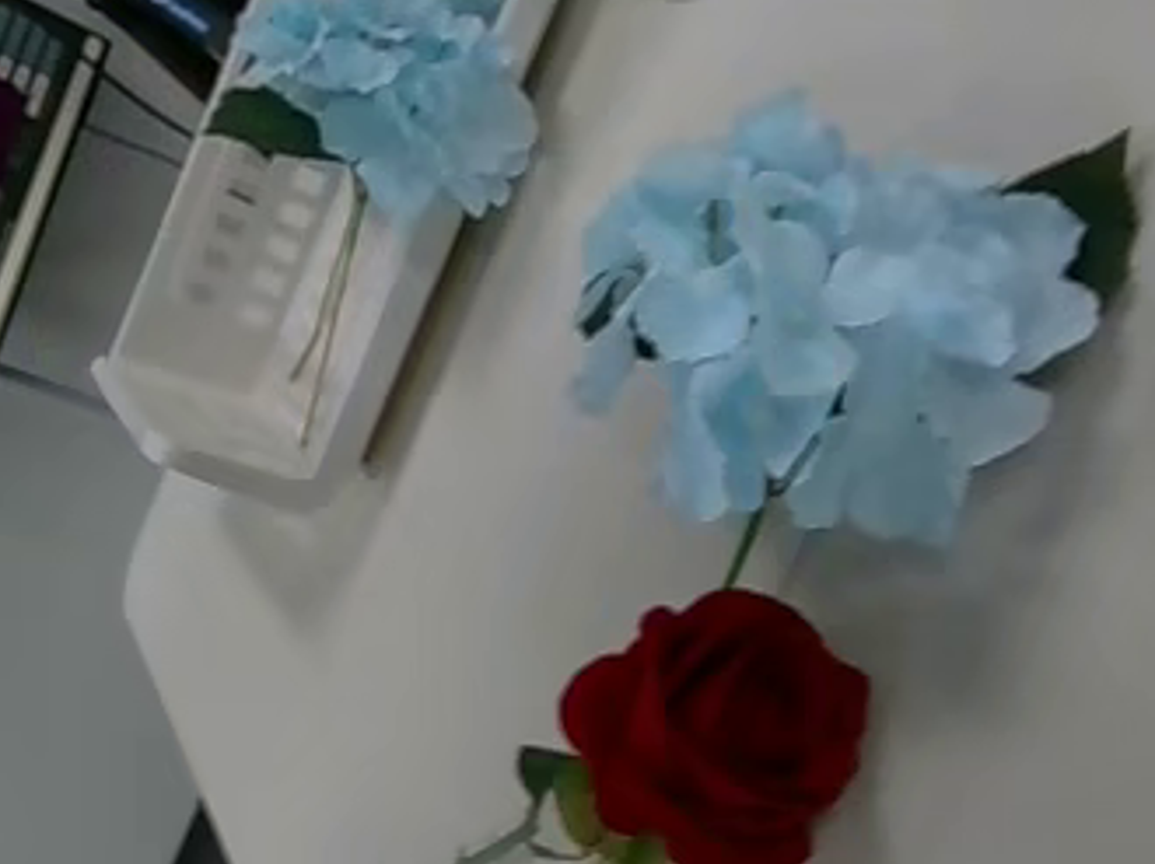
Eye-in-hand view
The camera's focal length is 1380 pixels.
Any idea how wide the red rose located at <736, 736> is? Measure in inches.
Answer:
Approx. 3.1 inches
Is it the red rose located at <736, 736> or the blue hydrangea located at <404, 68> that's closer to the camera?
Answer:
The red rose
